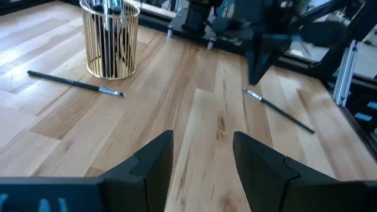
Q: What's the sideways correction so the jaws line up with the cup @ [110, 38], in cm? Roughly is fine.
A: 13cm to the left
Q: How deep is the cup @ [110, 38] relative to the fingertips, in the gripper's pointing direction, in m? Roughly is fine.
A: 0.20m
